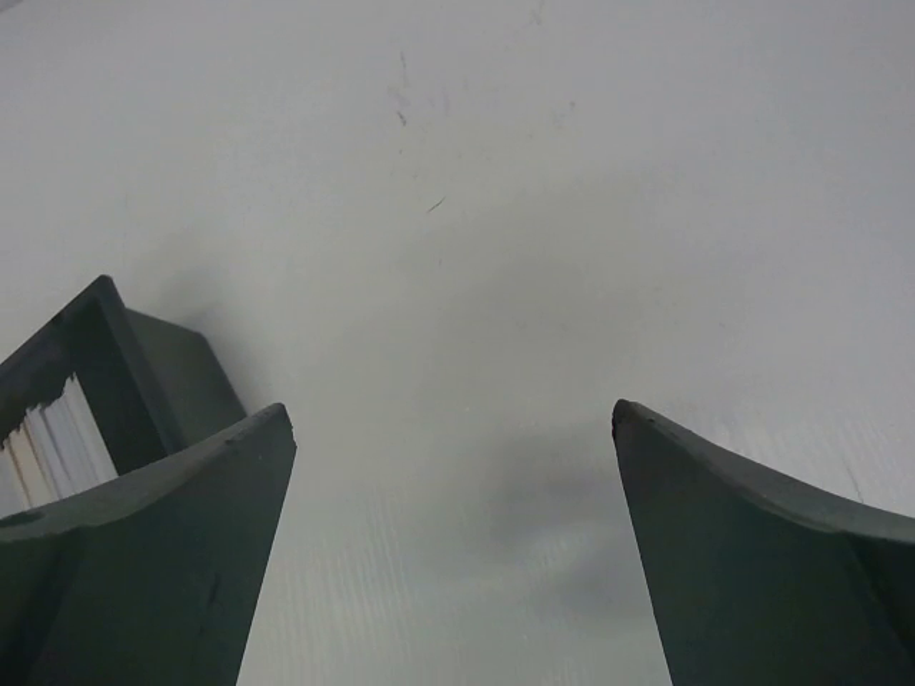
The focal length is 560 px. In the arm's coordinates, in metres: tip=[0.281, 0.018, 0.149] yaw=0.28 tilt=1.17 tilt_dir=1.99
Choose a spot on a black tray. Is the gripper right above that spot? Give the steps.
Black tray: pixel (120, 363)
Spot straight below the gripper: (540, 456)
Gap right in the image ≈ -0.197 m
Gap up in the image ≈ 0.045 m
Image right, in the arm's axes = (cos(yaw), sin(yaw)) = (cos(0.28), sin(0.28)) = (0.961, 0.276)
Image up, in the arm's axes = (-sin(yaw), cos(yaw)) = (-0.276, 0.961)
Move = gap right × image right + gap up × image up = -0.197 × (0.961, 0.276) + 0.045 × (-0.276, 0.961) = (-0.202, -0.011) m
New position = tip + move = (0.281, 0.018) + (-0.202, -0.011) = (0.079, 0.007) m
Length of the move = √((-0.202)² + (-0.011)²) = 0.202 m
Lined up (within 0.02 m)? 0.202 ≥ 0.02, so no
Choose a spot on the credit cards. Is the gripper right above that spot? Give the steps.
Credit cards: pixel (52, 443)
Spot straight below the gripper: (540, 456)
Gap right in the image ≈ -0.253 m
Gap up in the image ≈ 0.008 m
Image right, in the arm's axes = (cos(yaw), sin(yaw)) = (cos(0.28), sin(0.28)) = (0.961, 0.276)
Image up, in the arm's axes = (-sin(yaw), cos(yaw)) = (-0.276, 0.961)
Move = gap right × image right + gap up × image up = -0.253 × (0.961, 0.276) + 0.008 × (-0.276, 0.961) = (-0.245, -0.062) m
New position = tip + move = (0.281, 0.018) + (-0.245, -0.062) = (0.036, -0.044) m
Length of the move = √((-0.245)² + (-0.062)²) = 0.253 m
Lined up (within 0.02 m)? 0.253 ≥ 0.02, so no
